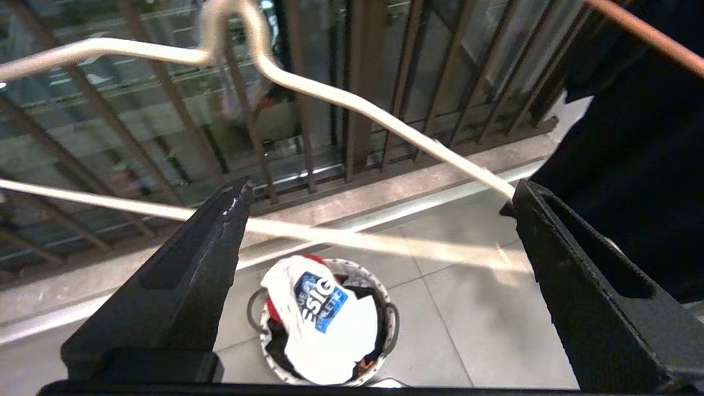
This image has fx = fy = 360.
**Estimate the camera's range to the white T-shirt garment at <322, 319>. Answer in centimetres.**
95.9

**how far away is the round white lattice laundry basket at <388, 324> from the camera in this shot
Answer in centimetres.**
101.2

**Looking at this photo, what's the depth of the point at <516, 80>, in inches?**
43.9

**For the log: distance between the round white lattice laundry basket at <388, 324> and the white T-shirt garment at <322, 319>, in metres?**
0.195

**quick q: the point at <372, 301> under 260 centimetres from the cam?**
yes

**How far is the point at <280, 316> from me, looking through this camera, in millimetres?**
998

